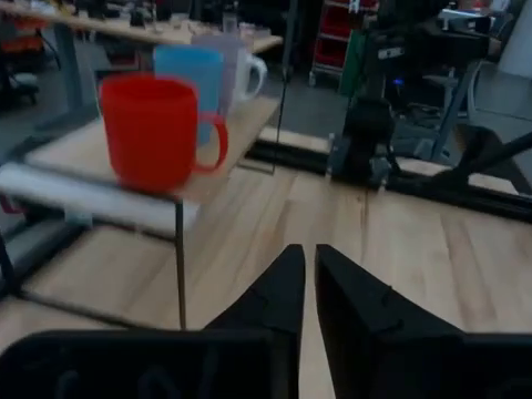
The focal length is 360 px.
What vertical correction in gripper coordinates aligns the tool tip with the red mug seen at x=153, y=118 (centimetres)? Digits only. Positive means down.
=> -2.0
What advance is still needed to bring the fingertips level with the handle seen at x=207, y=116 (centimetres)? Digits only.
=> 25.4
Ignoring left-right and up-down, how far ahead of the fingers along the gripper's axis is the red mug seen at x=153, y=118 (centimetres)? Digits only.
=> 21.3
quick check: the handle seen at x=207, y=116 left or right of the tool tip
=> left
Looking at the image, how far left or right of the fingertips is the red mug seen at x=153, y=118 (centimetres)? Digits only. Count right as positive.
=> -12.1
